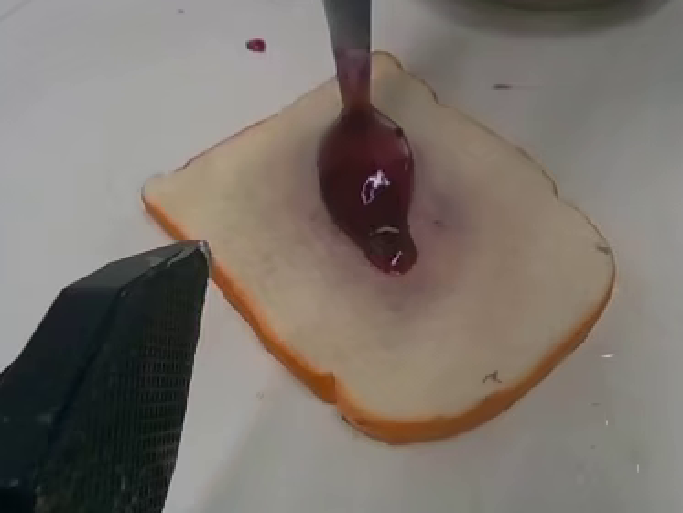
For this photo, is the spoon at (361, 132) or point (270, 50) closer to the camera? Closer: the spoon at (361, 132)
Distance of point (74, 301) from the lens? About 0.076 m from the camera.
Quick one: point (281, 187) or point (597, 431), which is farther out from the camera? The more distant is point (281, 187).
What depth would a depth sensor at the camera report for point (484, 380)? Close to 0.190 m.
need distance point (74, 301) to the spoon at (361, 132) That's roughly 0.157 m.
